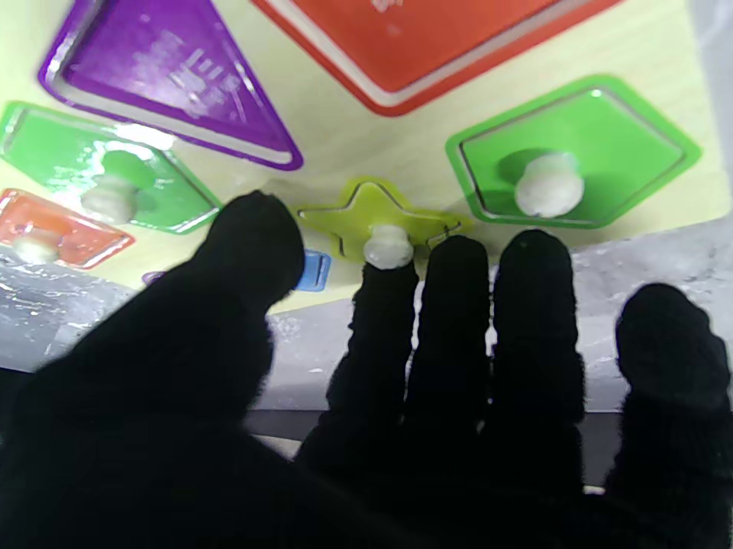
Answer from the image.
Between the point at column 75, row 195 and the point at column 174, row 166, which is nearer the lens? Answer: the point at column 174, row 166
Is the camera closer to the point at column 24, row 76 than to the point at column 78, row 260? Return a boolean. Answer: true
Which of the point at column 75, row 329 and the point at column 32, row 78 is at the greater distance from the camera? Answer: the point at column 75, row 329
